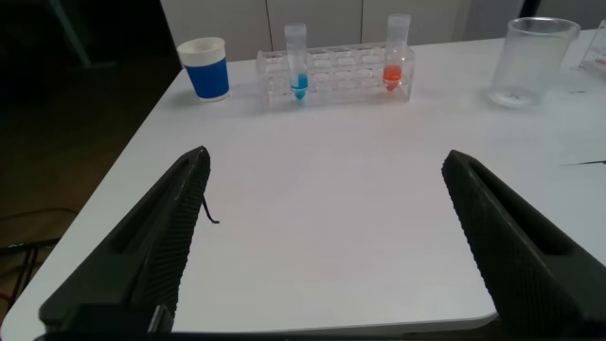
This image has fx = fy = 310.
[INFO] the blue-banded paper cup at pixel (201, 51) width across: 62 mm.
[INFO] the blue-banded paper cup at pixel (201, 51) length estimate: 107 mm.
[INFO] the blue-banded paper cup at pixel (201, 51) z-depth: 478 mm.
